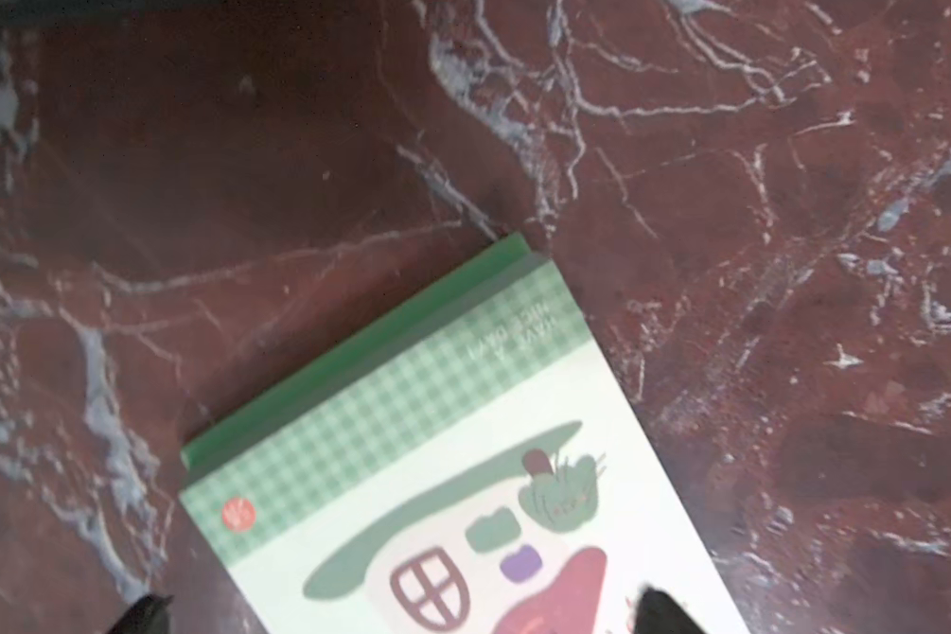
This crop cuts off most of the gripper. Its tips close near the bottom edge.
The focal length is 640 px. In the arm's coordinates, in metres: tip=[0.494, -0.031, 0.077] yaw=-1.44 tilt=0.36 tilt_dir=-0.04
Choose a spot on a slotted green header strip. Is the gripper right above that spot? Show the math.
Slotted green header strip: at (519, 329)
Spot straight below the gripper: (387, 492)
Gap right in the image ≈ 0.027 m
Gap up in the image ≈ 0.033 m
Image right, in the arm's axes = (cos(yaw), sin(yaw)) = (cos(-1.44), sin(-1.44)) = (0.130, -0.991)
Image up, in the arm's axes = (-sin(yaw), cos(yaw)) = (0.991, 0.130)
Move = gap right × image right + gap up × image up = 0.027 × (0.130, -0.991) + 0.033 × (0.991, 0.130) = (0.036, -0.022) m
Target = tip + move = (0.494, -0.031) + (0.036, -0.022) = (0.530, -0.053) m
Distance to move = √(0.036² + (-0.022)²) = 0.042 m
Lined up (within 0.02 m)? 0.042 ≥ 0.02, so no
